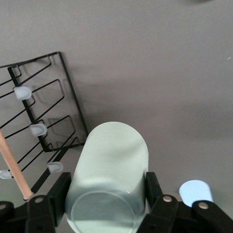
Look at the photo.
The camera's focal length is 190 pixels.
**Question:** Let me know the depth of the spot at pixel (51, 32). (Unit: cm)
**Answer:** 38.6 cm

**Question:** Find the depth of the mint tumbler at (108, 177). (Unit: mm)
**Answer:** 124 mm

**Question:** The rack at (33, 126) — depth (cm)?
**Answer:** 30.0 cm

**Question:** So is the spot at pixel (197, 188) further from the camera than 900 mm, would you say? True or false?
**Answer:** False

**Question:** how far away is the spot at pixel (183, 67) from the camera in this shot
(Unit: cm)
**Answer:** 37.7 cm

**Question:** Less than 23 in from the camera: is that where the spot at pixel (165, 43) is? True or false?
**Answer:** True

